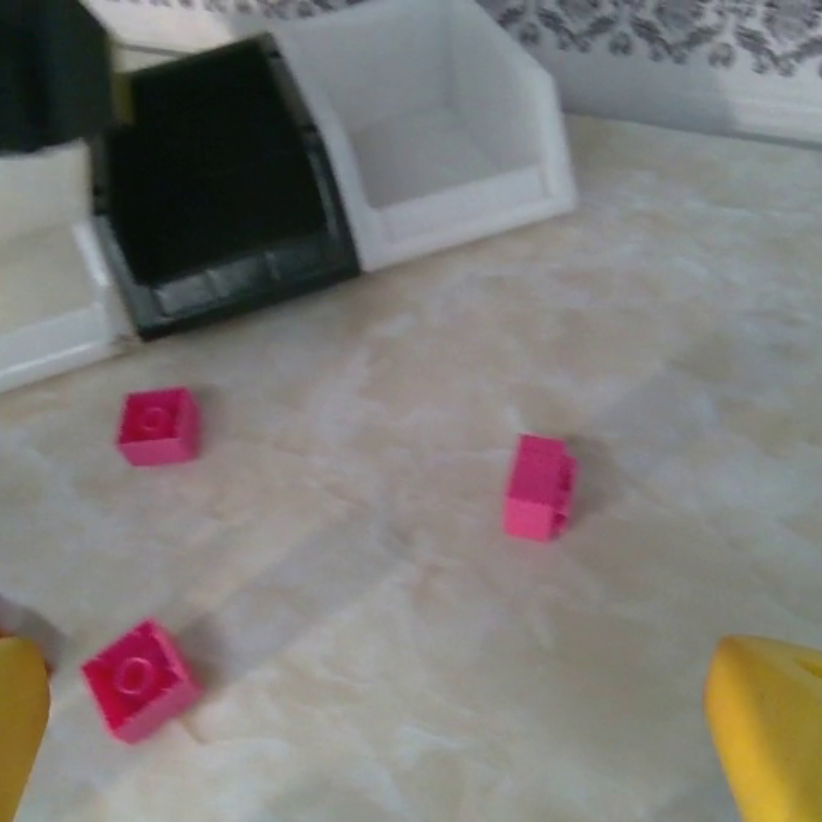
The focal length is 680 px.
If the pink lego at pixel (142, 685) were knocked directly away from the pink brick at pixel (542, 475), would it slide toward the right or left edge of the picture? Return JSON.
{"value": "left"}
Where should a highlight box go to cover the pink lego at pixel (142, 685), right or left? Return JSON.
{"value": "left"}
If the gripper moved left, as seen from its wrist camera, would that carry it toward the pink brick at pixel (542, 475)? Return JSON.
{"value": "no"}
